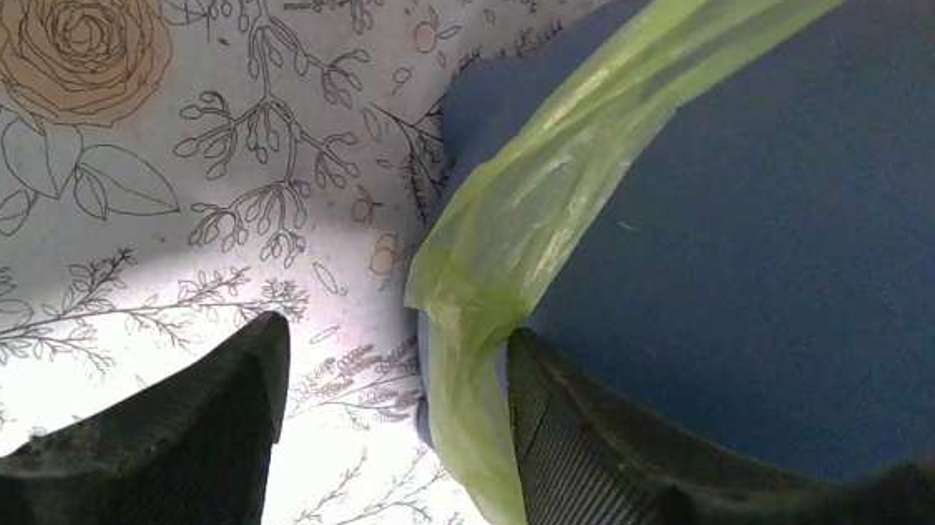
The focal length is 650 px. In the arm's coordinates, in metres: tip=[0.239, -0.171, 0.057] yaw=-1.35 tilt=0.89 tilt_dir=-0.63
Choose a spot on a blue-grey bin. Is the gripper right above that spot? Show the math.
Blue-grey bin: pixel (736, 273)
Where the gripper would land: (274, 272)
Gap right in the image ≈ 0.029 m
Gap up in the image ≈ 0.026 m
Image right, in the arm's axes = (cos(yaw), sin(yaw)) = (cos(-1.35), sin(-1.35)) = (0.219, -0.976)
Image up, in the arm's axes = (-sin(yaw), cos(yaw)) = (0.976, 0.219)
Move = gap right × image right + gap up × image up = 0.029 × (0.219, -0.976) + 0.026 × (0.976, 0.219) = (0.032, -0.023) m
New position = tip + move = (0.239, -0.171) + (0.032, -0.023) = (0.271, -0.194) m
Length of the move = √(0.032² + (-0.023)²) = 0.039 m
Lined up (within 0.02 m)? 0.039 ≥ 0.02, so no
